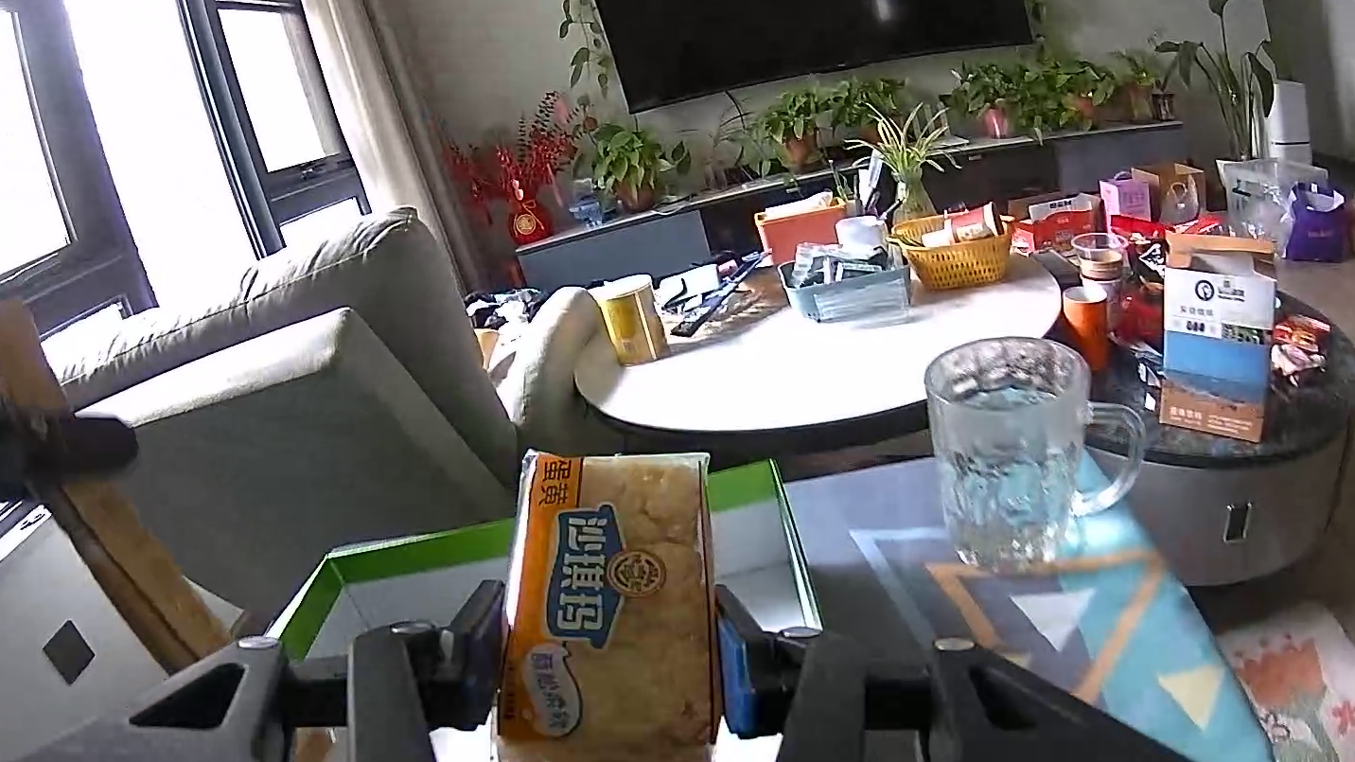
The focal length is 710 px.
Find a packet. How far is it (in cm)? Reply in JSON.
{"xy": [610, 661], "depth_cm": 11.5}
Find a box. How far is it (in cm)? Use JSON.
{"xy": [1047, 221], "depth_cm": 193.2}
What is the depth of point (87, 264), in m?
1.18
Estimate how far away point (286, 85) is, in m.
2.04
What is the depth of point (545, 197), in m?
2.49
